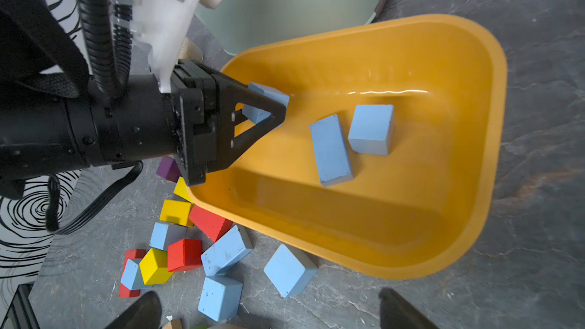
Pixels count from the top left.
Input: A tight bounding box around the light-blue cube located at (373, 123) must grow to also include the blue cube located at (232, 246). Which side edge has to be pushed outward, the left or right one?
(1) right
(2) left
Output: 2
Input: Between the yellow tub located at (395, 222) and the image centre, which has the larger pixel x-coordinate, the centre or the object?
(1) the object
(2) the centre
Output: 1
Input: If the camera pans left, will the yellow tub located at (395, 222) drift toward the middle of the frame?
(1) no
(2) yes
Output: 1
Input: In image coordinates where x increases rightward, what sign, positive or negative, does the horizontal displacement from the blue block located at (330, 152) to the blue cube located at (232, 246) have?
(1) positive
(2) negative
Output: 2
